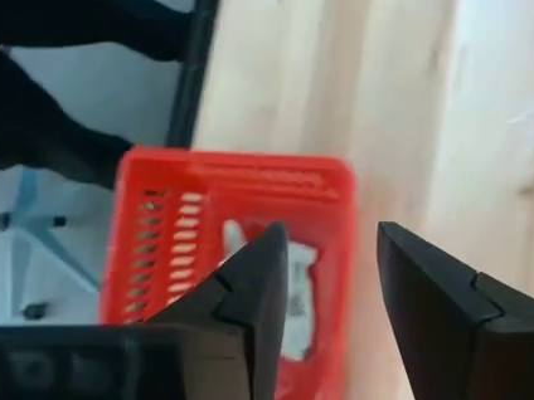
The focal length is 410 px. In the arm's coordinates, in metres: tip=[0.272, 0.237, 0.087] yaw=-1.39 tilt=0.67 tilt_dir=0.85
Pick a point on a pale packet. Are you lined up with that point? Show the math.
Pale packet: pixel (299, 279)
Spot straight below the gripper: (411, 239)
Gap right in the image ≈ -0.054 m
Gap up in the image ≈ -0.021 m
Image right, in the arm's axes = (cos(yaw), sin(yaw)) = (cos(-1.39), sin(-1.39)) = (0.180, -0.984)
Image up, in the arm's axes = (-sin(yaw), cos(yaw)) = (0.984, 0.180)
Move = gap right × image right + gap up × image up = -0.054 × (0.180, -0.984) + (-0.021) × (0.984, 0.180) = (-0.030, 0.049) m
New position = tip + move = (0.272, 0.237) + (-0.030, 0.049) = (0.242, 0.286) m
Length of the move = √((-0.030)² + 0.049²) = 0.057 m
Lined up (within 0.02 m)? 0.057 ≥ 0.02, so no
